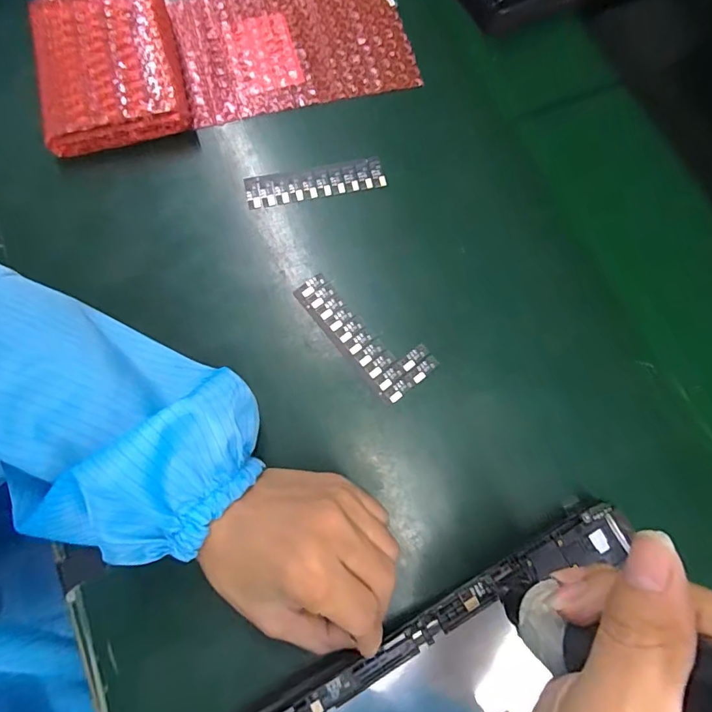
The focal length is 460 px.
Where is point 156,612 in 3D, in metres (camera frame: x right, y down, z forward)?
(-0.114, 0.147, 0.274)

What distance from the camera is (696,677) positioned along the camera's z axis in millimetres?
127

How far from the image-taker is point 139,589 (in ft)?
0.900

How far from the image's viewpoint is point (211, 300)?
31.3cm

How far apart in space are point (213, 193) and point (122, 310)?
0.336 feet

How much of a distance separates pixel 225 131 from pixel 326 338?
0.579ft

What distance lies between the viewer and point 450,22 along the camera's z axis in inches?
13.95

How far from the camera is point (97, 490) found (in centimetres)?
22.0

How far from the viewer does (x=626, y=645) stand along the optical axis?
13.3cm

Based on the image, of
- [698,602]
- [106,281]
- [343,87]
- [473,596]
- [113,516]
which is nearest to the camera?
[698,602]

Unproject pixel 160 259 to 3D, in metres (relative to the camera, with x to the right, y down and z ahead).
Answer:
(-0.134, -0.067, 0.319)

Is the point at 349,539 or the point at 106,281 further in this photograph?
the point at 106,281

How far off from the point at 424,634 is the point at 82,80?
416mm

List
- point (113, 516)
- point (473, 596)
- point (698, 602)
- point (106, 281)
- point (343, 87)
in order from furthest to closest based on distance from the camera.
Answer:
point (343, 87) → point (106, 281) → point (473, 596) → point (113, 516) → point (698, 602)

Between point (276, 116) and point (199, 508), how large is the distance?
279 mm

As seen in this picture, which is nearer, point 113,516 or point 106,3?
point 113,516

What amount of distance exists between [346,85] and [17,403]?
30.4 centimetres

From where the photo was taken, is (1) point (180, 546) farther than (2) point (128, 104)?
No

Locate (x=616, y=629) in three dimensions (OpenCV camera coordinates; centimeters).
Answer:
(7.6, 8.0, 13.7)

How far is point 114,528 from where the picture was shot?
0.226m

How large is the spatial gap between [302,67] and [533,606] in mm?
380

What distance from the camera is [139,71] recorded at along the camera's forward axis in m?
0.325

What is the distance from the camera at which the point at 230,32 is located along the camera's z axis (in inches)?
14.12
